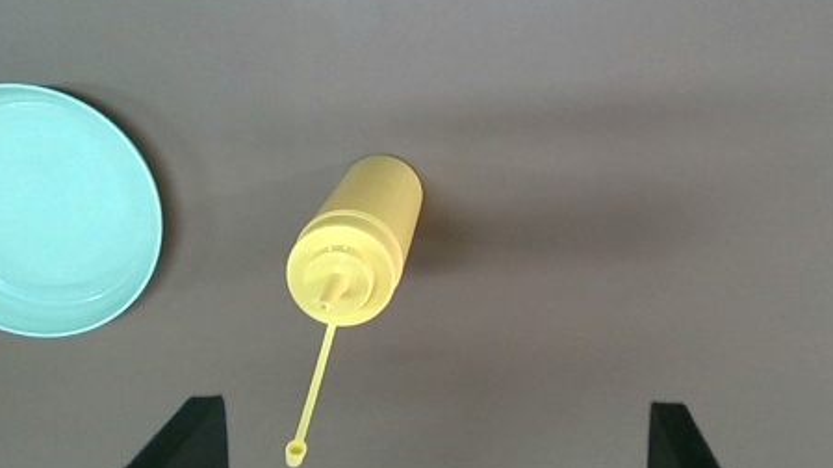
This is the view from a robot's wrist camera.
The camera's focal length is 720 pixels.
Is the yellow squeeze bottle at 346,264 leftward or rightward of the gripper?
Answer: Left.
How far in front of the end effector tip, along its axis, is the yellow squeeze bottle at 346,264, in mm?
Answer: 227 millimeters.
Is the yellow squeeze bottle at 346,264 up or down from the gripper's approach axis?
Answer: Down.
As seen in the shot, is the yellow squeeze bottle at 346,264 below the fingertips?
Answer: No.
